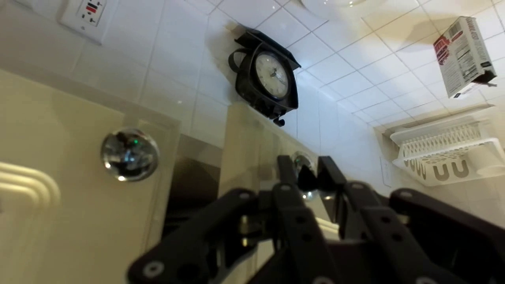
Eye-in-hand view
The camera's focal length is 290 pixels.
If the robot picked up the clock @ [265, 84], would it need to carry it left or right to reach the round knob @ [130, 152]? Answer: Left
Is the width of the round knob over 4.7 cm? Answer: No
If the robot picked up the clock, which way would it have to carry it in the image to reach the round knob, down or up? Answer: Down
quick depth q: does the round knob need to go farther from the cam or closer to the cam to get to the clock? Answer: Farther
